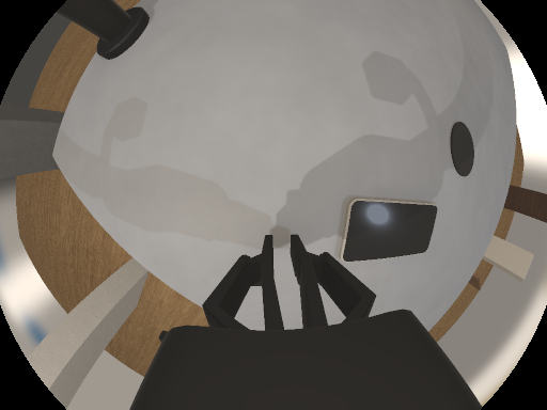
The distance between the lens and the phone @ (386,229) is 174 millimetres.
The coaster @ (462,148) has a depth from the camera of 160 millimetres.
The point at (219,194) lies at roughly 168 millimetres from the camera.
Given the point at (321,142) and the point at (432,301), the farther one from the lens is the point at (432,301).
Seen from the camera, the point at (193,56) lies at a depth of 134 millimetres.
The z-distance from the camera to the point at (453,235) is 195 millimetres.
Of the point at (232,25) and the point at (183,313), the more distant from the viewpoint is the point at (183,313).
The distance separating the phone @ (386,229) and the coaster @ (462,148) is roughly 202 millimetres.
